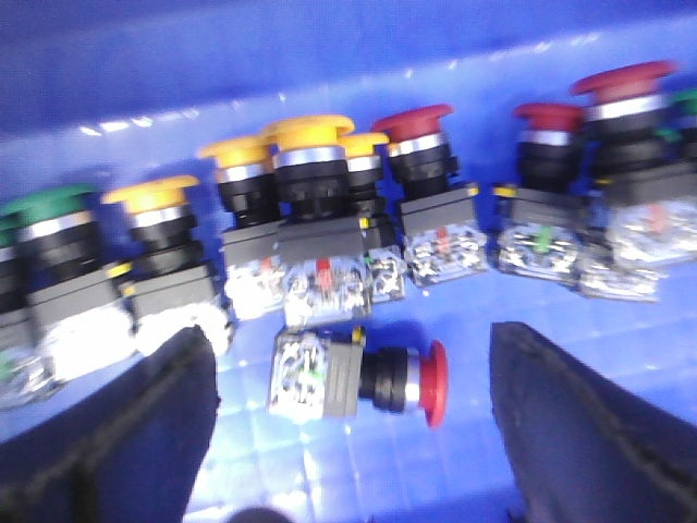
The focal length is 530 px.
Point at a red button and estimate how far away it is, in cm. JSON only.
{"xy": [419, 122], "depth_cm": 22.9}
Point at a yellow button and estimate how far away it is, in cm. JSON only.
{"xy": [163, 193], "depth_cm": 22.3}
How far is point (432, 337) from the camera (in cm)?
26.4
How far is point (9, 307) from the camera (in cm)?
22.5
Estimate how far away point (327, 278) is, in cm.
20.2
